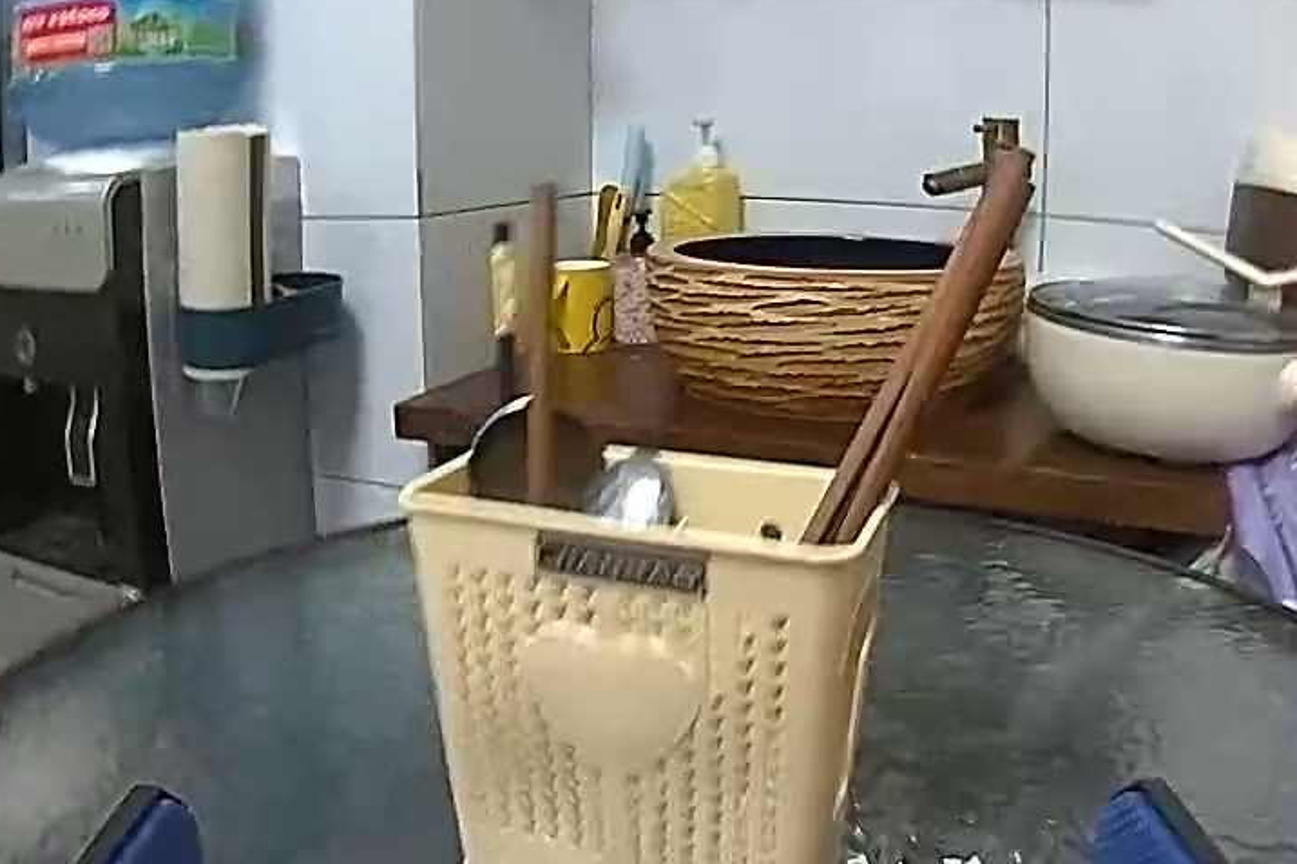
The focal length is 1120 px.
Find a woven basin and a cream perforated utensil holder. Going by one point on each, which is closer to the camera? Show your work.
Woven basin: at (801, 325), depth ≈ 96.3 cm
Cream perforated utensil holder: at (649, 701), depth ≈ 32.4 cm
Comparison: 32.4 < 96.3
Closer: cream perforated utensil holder
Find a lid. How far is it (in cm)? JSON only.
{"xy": [1113, 308], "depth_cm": 88.8}
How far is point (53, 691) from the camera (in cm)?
52.5
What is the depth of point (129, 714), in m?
0.504
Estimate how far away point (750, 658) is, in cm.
30.8
